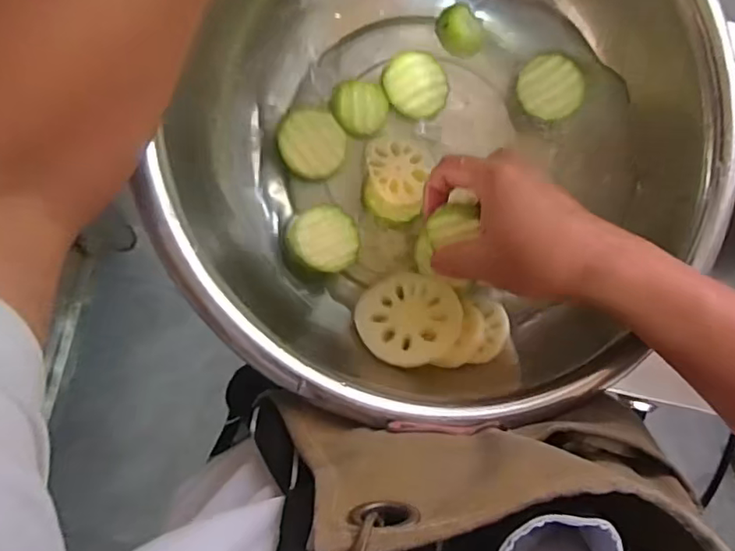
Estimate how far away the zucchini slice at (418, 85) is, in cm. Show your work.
Endpoints: (414, 51), (414, 120)
Real size ≈ 5.2 cm
Size in pixels = 120 − 51 = 69 px
Focal length ≈ 570 px
Distance = focal length × real size ÷ size in pixels = 570 × 5.2 ÷ 69 = 43.0 cm
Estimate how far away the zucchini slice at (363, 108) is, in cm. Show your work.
Endpoints: (330, 108), (390, 108)
Real size ≈ 4.4 cm
Size in pixels = 390 − 330 = 60 px
Distance = focal length × real size ÷ size in pixels = 570 × 4.4 ÷ 60 = 41.8 cm
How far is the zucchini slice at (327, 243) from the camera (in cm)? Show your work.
Endpoints: (286, 240), (359, 240)
Real size ≈ 5.3 cm
Size in pixels = 359 − 286 = 73 px
Distance = focal length × real size ÷ size in pixels = 570 × 5.3 ÷ 73 = 41.4 cm
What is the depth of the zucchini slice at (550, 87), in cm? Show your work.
Endpoints: (515, 87), (585, 87)
Real size ≈ 5.5 cm
Size in pixels = 585 − 515 = 70 px
Distance = focal length × real size ÷ size in pixels = 570 × 5.5 ÷ 70 = 44.8 cm
